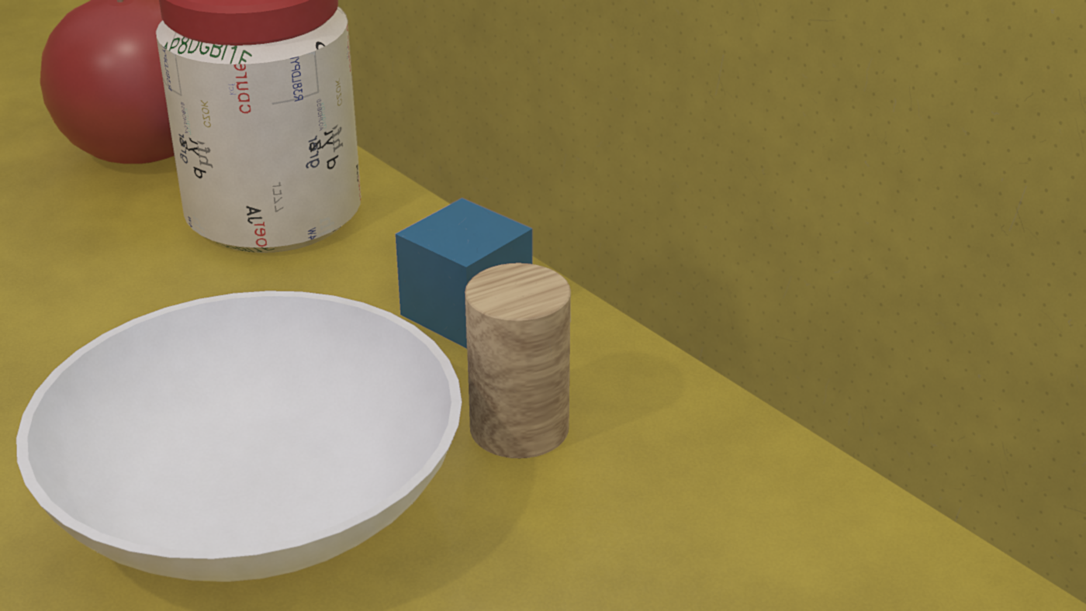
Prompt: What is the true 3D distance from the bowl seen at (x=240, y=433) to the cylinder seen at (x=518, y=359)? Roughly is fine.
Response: 10 cm

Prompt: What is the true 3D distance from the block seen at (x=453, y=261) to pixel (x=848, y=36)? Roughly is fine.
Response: 36 cm

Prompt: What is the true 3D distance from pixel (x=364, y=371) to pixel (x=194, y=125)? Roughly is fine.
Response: 13 cm

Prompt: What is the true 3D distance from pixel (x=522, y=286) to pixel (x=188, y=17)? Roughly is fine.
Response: 17 cm

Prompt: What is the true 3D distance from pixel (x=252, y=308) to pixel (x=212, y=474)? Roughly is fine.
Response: 6 cm

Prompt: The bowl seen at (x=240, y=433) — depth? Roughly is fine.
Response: 47 cm

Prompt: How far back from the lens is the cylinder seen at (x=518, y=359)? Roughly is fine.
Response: 45 cm

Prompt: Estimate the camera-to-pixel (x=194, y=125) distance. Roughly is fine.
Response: 54 cm

